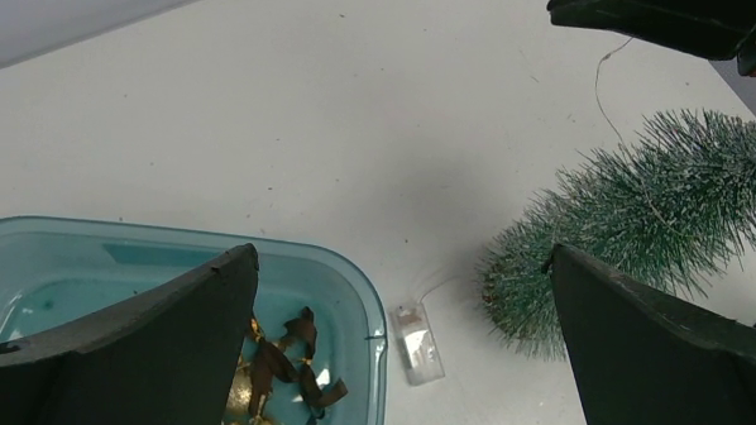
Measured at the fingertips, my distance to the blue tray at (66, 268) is 44.1 cm.
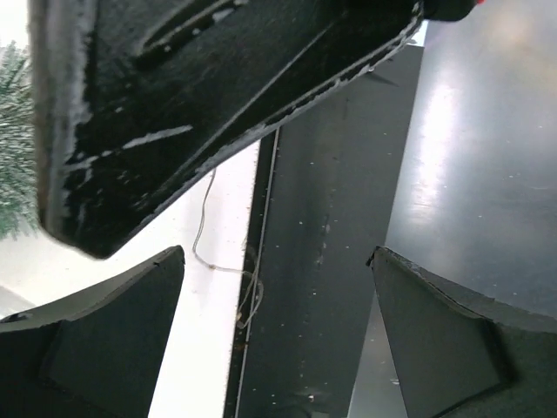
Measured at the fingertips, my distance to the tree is 16.6 cm.
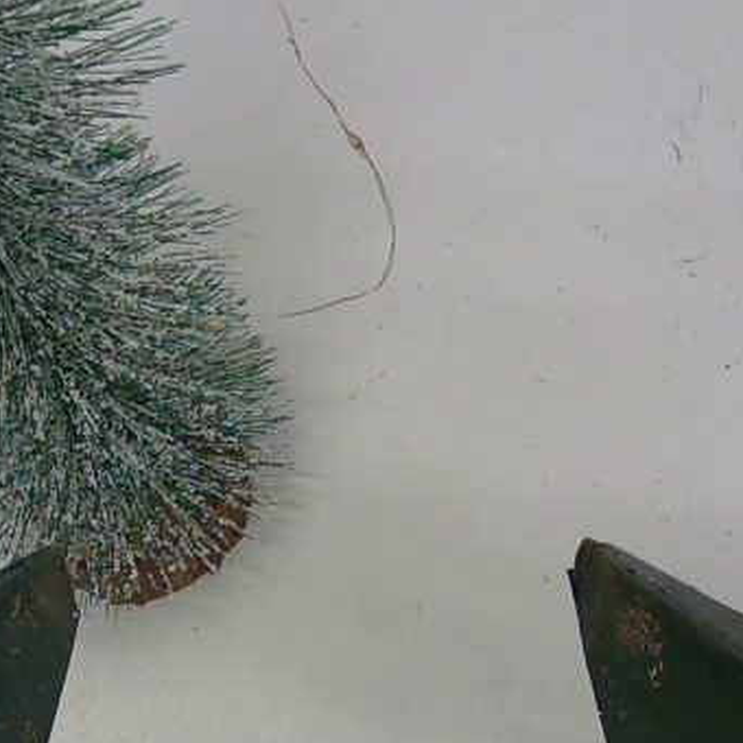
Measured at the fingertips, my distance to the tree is 11.3 cm.
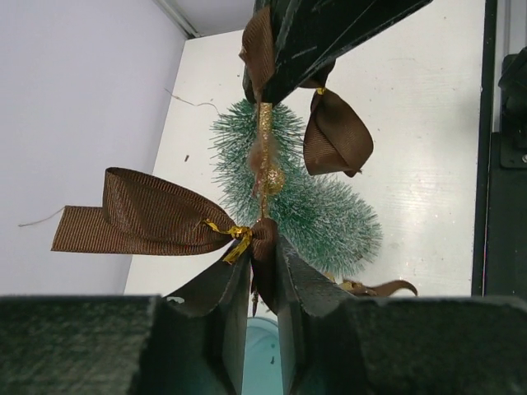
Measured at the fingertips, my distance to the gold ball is 3.6 cm.
